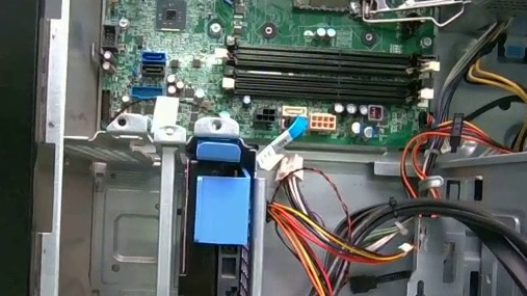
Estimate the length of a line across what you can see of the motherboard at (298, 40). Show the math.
Real span ≈ 24.0 cm
Opposite edges: (103, 38), (432, 43)
Span in the image = sqrt((432 - 103)^2 + (43 - 38)^2) = 329 px
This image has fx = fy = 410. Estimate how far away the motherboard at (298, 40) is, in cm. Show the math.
Distance from the camera = focal length * real span / span in the image = 410 * 24.0 / 329 = 29.9 cm
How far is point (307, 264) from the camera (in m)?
0.229
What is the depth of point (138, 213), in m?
0.309
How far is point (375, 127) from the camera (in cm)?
29.9
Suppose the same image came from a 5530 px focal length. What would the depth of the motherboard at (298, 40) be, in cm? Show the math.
Distance from the camera = focal length * real span / span in the image = 5530 * 24.0 / 329 = 403.4 cm
